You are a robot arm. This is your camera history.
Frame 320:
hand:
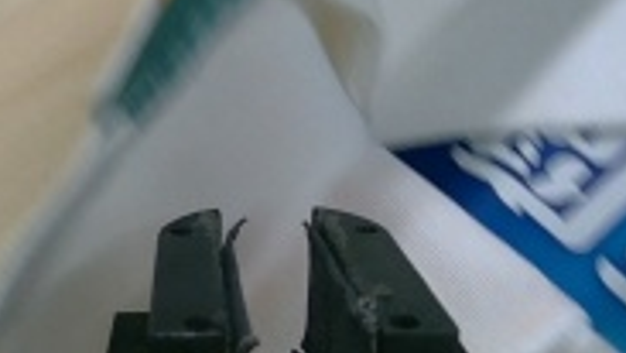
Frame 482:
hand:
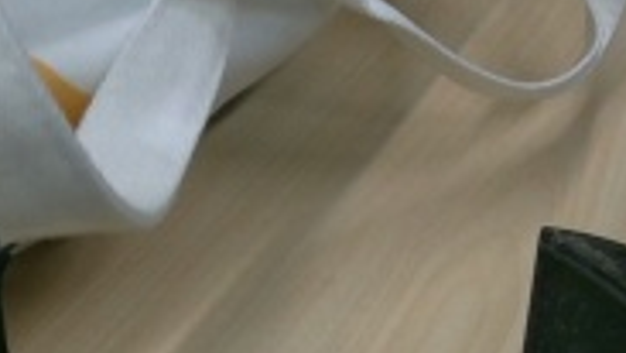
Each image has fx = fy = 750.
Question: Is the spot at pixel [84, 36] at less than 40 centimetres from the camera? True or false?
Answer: True

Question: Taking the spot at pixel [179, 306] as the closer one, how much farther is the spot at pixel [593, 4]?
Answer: 6.2 centimetres

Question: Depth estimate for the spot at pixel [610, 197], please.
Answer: 25.9 centimetres

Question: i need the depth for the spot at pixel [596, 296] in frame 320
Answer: 16.4 centimetres

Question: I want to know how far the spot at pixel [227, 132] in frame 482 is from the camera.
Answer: 25.6 centimetres

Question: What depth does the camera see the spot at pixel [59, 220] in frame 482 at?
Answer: 11.0 centimetres

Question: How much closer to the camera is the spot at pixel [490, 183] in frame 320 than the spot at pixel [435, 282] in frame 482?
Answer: 4.9 centimetres

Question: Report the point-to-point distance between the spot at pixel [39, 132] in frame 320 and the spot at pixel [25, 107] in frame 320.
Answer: 1.3 centimetres

